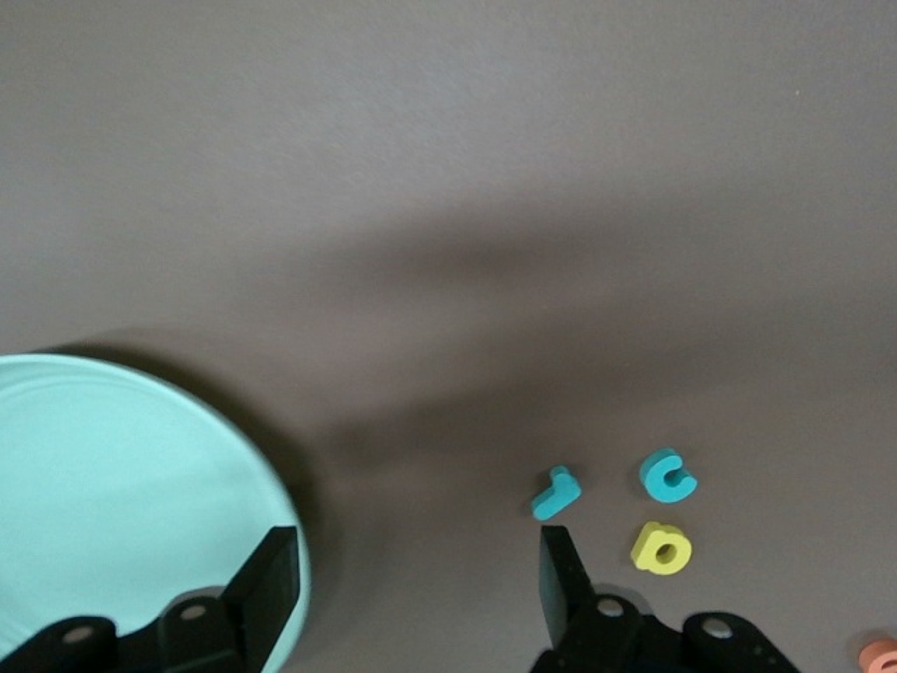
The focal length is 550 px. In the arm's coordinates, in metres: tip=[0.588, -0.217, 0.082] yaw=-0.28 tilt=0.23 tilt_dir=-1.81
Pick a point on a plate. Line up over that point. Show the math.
Plate: pixel (138, 498)
Going straight down, the gripper lands at: (428, 418)
Gap right in the picture ≈ -0.136 m
Gap up in the picture ≈ -0.034 m
Picture right, in the arm's axes = (cos(yaw), sin(yaw)) = (cos(-0.28), sin(-0.28)) = (0.961, -0.276)
Picture up, in the arm's axes = (-sin(yaw), cos(yaw)) = (0.276, 0.961)
Move = gap right * picture right + gap up * picture up = -0.136 * (0.961, -0.276) + (-0.034) * (0.276, 0.961) = (-0.140, 0.005) m
New position = tip + move = (0.588, -0.217) + (-0.140, 0.005) = (0.448, -0.212) m
Length of the move = sqrt((-0.140)^2 + 0.005^2) = 0.140 m
Already lined up (within 0.02 m)? 0.140 >= 0.02, so no
